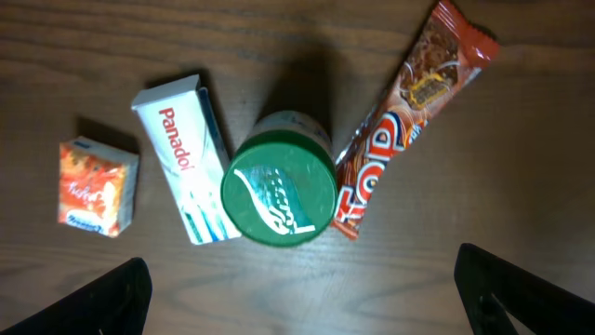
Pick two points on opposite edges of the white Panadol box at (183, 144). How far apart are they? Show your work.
Actual span ≈ 13.2 cm
Edges: (164, 83), (214, 241)
Apparent span = √((214 - 164)² + (241 - 83)²) = 166 px
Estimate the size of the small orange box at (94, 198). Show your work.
Actual span ≈ 7.3 cm
Edges: (91, 230), (100, 142)
Apparent span = √((100 - 91)² + (230 - 142)²) = 88 px
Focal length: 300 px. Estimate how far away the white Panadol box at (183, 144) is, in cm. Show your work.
Distance = focal length × actual span / apparent span = 300 × 13.2 / 166 = 23.9 cm
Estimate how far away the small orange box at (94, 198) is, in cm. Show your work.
Distance = focal length × actual span / apparent span = 300 × 7.3 / 88 = 24.9 cm
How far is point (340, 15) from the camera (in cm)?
20.4
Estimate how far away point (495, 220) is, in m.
0.256
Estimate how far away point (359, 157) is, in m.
0.216
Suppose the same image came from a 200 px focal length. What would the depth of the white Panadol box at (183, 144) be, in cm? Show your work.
Distance = focal length × actual span / apparent span = 200 × 13.2 / 166 = 15.9 cm
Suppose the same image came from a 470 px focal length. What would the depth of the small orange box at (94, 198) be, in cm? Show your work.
Distance = focal length × actual span / apparent span = 470 × 7.3 / 88 = 39.0 cm
